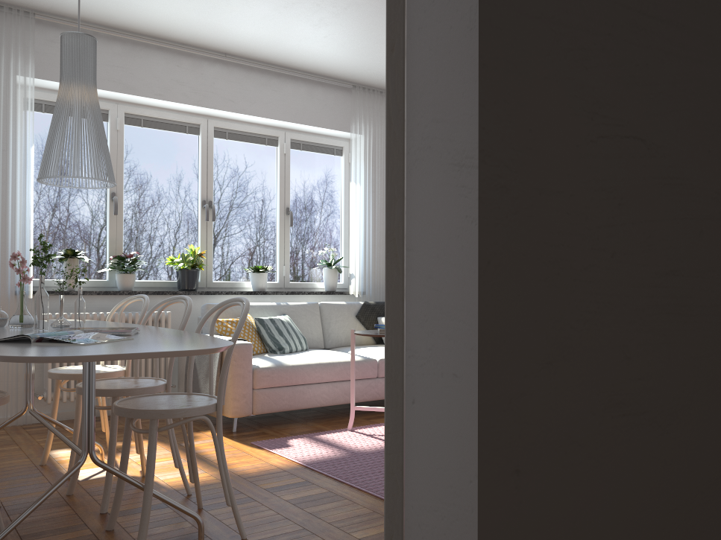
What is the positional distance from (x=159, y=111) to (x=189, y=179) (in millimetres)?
600

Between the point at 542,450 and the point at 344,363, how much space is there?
13.9ft

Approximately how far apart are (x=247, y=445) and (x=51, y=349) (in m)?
2.25

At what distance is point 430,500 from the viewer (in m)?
0.63

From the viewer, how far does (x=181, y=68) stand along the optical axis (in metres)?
5.34

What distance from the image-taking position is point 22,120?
457cm

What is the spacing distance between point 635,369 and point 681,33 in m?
0.41

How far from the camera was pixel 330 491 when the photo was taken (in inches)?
122

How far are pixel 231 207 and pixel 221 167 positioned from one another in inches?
14.2

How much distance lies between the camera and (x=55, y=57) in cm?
479

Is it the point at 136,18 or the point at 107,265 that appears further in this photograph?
the point at 107,265

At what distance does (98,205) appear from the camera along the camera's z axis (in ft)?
17.0

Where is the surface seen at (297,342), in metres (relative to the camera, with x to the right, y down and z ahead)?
(-0.49, 0.57, 5.11)

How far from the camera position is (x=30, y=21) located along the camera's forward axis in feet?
15.1

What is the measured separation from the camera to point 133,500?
116 inches

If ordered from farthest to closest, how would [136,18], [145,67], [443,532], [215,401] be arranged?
[145,67]
[136,18]
[215,401]
[443,532]

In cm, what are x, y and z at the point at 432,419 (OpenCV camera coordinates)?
(7, 14, 63)

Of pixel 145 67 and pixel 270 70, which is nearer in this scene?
pixel 145 67

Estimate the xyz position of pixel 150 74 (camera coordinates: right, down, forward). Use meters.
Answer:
(-1.64, -1.53, 5.20)

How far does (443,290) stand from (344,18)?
179 inches

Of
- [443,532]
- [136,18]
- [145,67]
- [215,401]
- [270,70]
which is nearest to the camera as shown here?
[443,532]

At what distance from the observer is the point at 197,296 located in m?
5.37

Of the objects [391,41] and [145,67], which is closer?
[391,41]
